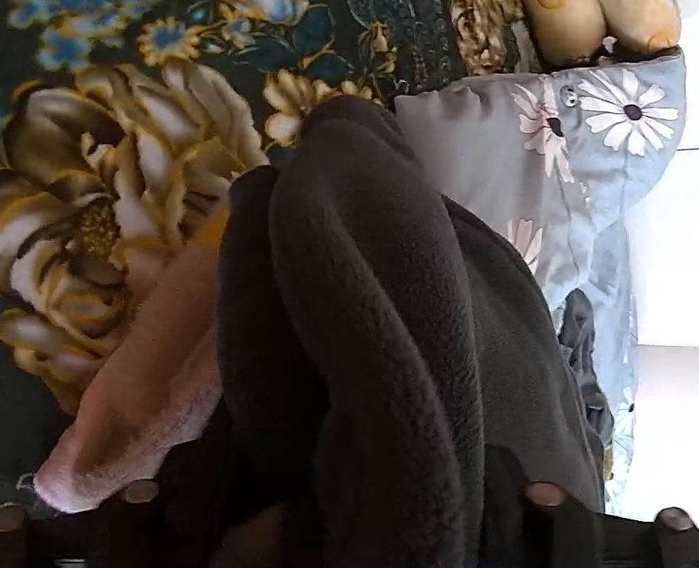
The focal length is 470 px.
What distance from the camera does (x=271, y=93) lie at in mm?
317

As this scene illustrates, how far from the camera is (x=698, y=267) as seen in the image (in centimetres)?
156.0

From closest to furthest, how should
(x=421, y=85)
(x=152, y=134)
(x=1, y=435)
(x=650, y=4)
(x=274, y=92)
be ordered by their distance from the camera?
(x=1, y=435) < (x=152, y=134) < (x=274, y=92) < (x=421, y=85) < (x=650, y=4)

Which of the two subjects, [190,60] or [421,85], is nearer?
[190,60]

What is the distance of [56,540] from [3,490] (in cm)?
17.1

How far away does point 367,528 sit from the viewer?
0.069 m

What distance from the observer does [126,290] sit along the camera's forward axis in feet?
0.770

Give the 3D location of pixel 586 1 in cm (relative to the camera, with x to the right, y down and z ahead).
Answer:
(46.8, -54.2, 69.6)

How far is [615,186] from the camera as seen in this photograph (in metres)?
0.780

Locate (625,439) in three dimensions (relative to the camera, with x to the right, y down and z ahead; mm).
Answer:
(1010, 579, 1424)

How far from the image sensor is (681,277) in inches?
64.09

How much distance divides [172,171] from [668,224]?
6.117ft

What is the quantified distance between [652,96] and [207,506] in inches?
37.98

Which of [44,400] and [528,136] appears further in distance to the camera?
[528,136]

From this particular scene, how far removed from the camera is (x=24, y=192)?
18.9 centimetres

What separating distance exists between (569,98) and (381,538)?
78.4 centimetres

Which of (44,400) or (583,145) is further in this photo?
(583,145)

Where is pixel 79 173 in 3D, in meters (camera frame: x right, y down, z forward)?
(-0.144, -0.058, 0.212)

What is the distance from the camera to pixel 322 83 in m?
0.357

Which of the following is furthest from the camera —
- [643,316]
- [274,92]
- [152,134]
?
[643,316]

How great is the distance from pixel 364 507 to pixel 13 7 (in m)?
0.283

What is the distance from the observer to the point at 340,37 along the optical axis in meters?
0.375

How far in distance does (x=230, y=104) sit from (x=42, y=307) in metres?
0.179
